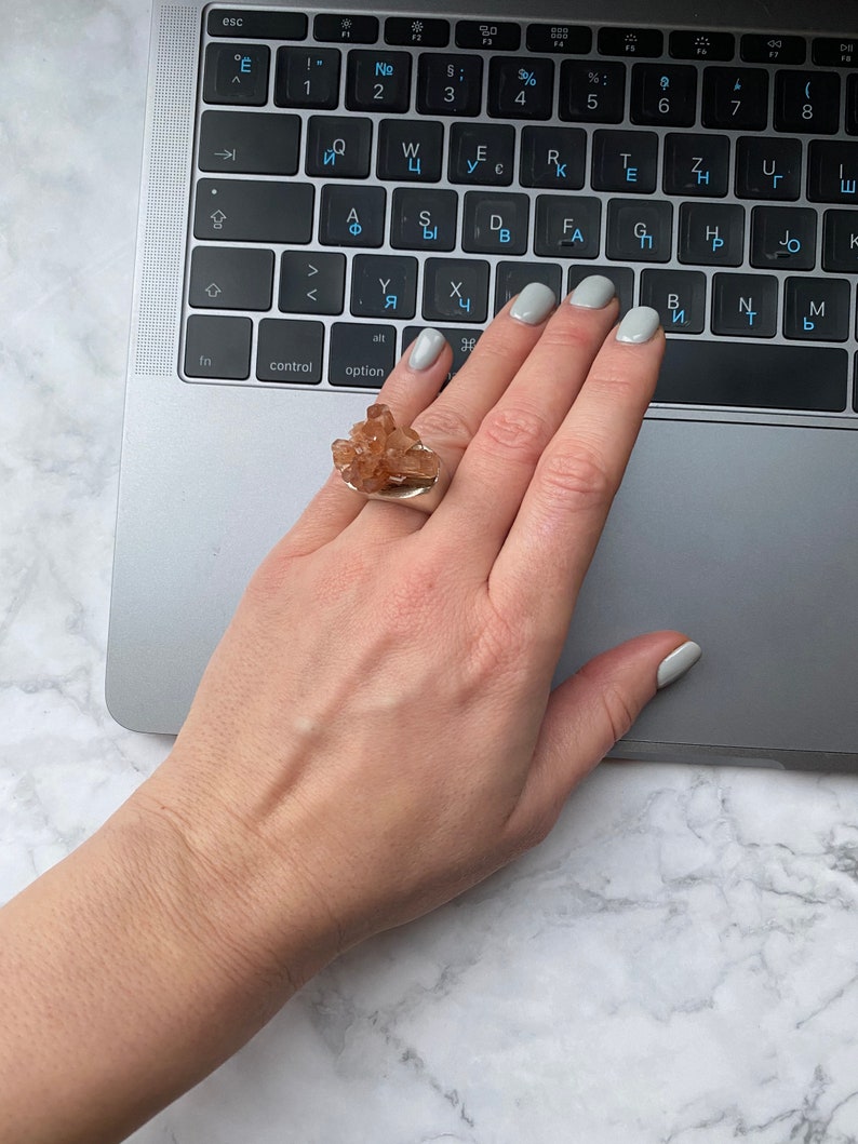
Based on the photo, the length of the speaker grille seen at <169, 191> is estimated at 9.8 centimetres.
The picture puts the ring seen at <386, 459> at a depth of 35.5 centimetres.
